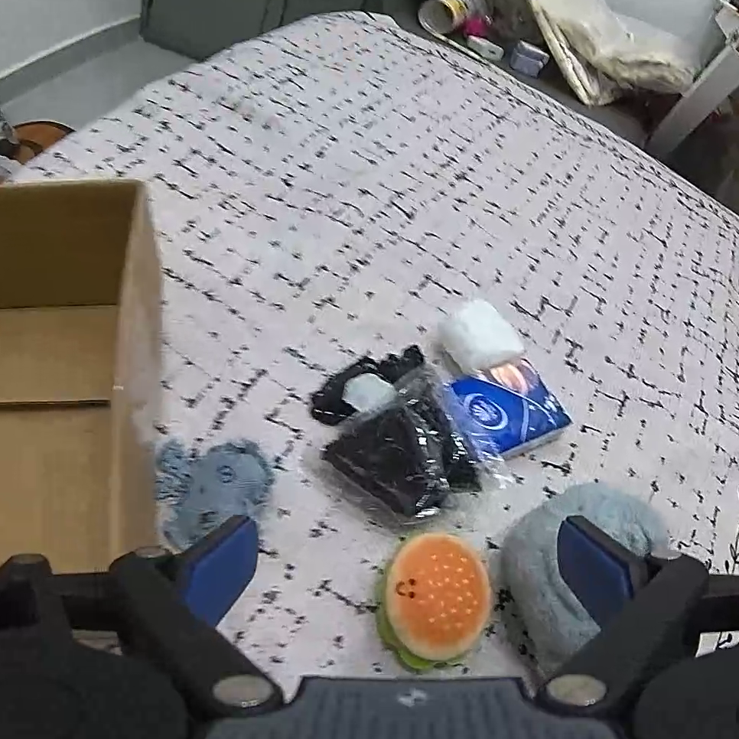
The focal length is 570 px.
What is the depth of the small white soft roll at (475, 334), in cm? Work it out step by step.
Actual size ≈ 4.1 cm
Edge pixels: (456, 311), (500, 364)
Size in pixels = √((500 − 456)² + (364 − 311)²) = 69 px
Depth = focal length × actual size / size in pixels = 570 × 4.1 / 69 = 33.9 cm
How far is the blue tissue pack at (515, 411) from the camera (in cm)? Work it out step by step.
Actual size ≈ 5.1 cm
Edge pixels: (486, 370), (538, 443)
Size in pixels = √((538 − 486)² + (443 − 370)²) = 90 px
Depth = focal length × actual size / size in pixels = 570 × 5.1 / 90 = 32.3 cm
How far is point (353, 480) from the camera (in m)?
0.27
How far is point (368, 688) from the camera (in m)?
0.06
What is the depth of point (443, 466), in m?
0.27
